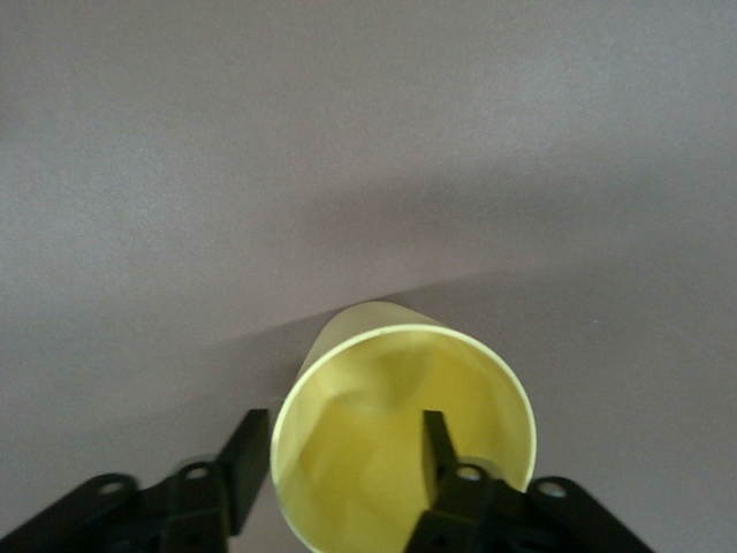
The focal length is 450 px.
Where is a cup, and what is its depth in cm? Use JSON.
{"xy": [382, 363], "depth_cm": 19.9}
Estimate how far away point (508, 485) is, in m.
0.12
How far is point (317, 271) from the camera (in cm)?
19.5
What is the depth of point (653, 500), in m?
0.23
